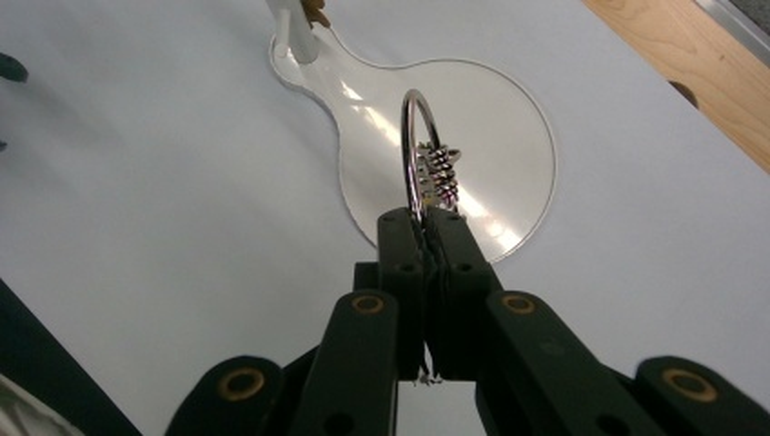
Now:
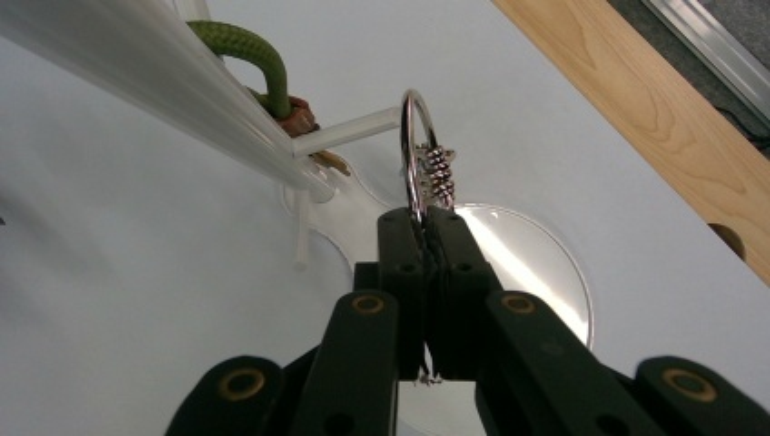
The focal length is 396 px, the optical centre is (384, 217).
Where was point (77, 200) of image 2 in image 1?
[85, 76]
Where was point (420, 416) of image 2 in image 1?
hidden
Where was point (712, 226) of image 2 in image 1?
[673, 84]
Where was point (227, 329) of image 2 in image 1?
[225, 185]
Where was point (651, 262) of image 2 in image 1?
[609, 109]
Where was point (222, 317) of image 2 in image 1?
[220, 174]
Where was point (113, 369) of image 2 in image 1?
[122, 227]
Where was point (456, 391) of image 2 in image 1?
hidden
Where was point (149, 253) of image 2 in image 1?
[153, 120]
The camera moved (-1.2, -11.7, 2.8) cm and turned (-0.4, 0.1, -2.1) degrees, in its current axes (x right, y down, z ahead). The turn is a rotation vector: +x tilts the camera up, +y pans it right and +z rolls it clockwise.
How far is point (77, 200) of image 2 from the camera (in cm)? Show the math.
In image 1: (85, 76)
Lens distortion: small
With the camera's turn undone = (85, 76) rotated by (0.4, -0.1, 2.1) degrees = (89, 62)
Parallax in y = 62 - 200 = -138 px
Pixels from centre = 62 - 217 = -155 px
Depth = (focal length · move down - pixels from centre · move ahead) / parallax = (396 · (-11.7) - (-155) · 2.8) / (-138) = (-4633.2 - (-434)) / (-138) = -4199.2 / (-138) = 30.4 cm
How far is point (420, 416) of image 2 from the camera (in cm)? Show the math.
In image 1: hidden, so can't triangulate
Depth ≈ 27.5 cm
